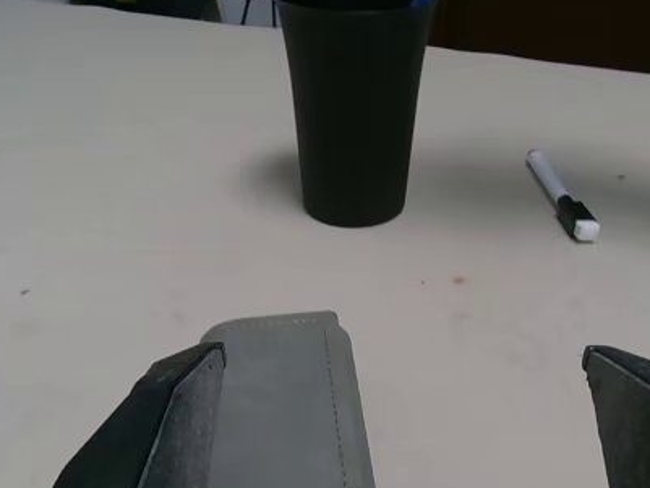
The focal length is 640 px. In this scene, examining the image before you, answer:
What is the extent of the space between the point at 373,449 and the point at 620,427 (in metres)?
0.132

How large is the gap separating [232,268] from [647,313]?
0.199 metres

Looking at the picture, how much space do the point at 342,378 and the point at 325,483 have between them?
0.046 metres

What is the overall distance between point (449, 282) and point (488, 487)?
0.396 feet

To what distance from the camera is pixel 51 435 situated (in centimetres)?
23.0

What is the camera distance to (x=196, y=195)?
396 millimetres

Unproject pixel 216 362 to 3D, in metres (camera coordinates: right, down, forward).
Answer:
(-0.020, 0.022, 0.117)

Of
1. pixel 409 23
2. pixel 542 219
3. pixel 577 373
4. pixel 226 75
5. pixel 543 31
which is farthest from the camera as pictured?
pixel 543 31

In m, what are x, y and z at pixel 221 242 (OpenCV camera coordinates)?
(-0.055, 0.000, 0.346)

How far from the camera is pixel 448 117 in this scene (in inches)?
19.87

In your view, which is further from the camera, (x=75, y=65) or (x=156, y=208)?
(x=75, y=65)

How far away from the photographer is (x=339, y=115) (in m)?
0.319

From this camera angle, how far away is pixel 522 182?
403mm

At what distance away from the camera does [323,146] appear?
333 millimetres

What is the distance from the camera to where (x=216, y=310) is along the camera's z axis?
29.3 cm

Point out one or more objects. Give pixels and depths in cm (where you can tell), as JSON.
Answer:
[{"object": "tall black cup", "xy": [354, 106], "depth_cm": 31.6}, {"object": "grey oblong glasses case", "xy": [286, 470]}]

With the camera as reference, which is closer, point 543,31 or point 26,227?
point 26,227

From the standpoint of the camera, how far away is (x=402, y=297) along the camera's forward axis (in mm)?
299
